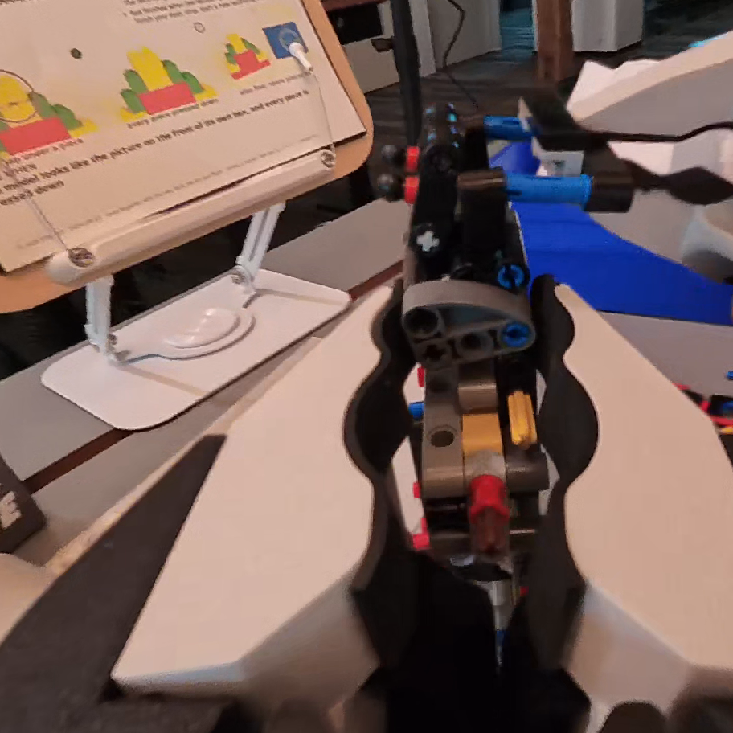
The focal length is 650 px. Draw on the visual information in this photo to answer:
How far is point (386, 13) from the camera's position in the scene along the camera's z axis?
15.816ft

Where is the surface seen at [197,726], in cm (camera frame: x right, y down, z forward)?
(-1.4, 3.3, 6.3)

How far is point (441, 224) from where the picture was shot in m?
0.12

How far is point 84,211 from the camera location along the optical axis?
16.83 inches

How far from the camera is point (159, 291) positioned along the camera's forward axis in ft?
7.83

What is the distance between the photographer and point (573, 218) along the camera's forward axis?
0.46 metres

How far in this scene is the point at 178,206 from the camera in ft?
1.50

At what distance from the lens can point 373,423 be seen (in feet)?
0.33

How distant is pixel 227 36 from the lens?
19.24 inches

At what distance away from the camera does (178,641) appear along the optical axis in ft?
0.23
